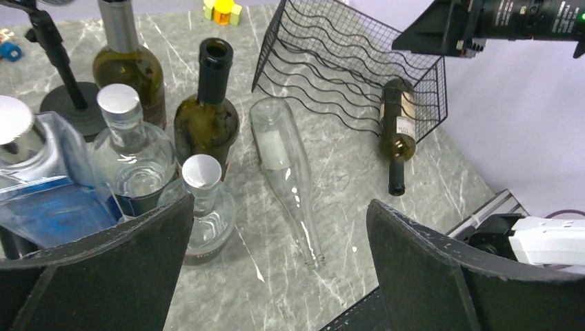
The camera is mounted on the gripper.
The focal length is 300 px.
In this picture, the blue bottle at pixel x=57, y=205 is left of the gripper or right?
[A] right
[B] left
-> B
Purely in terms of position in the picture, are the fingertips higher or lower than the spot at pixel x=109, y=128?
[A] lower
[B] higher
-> A
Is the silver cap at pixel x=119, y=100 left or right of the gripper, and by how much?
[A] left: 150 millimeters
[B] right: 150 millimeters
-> A
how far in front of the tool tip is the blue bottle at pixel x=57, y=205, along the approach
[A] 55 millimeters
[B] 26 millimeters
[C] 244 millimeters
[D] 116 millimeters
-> B
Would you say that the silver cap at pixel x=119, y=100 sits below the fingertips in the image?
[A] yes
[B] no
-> B
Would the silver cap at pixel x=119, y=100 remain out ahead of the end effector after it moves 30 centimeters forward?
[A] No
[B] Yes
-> A
